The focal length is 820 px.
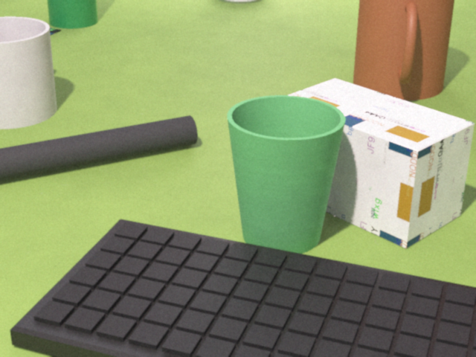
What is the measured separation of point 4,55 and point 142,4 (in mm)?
441

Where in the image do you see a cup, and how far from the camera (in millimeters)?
(284, 167), 498 millimeters

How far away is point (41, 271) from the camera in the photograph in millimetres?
518

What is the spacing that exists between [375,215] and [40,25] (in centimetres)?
37.1

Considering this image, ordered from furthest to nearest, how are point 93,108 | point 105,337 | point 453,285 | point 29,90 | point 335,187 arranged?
point 93,108
point 29,90
point 335,187
point 453,285
point 105,337

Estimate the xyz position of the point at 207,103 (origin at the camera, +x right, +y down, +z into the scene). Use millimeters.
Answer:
(-29, -72, 782)

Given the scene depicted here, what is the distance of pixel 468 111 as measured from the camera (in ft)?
2.528

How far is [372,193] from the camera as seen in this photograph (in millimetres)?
552

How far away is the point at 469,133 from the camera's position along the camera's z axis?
556 millimetres

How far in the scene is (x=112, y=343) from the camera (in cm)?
43.1

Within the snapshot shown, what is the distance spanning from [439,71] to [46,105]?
374 millimetres

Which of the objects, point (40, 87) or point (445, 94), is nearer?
point (40, 87)

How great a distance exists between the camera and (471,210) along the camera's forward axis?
23.43 inches

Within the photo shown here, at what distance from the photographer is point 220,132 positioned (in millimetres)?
718

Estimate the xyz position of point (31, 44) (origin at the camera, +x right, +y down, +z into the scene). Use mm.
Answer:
(-176, -114, 701)

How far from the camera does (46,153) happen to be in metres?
0.627

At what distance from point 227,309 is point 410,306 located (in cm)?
10.3

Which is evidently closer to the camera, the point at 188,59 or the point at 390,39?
the point at 390,39
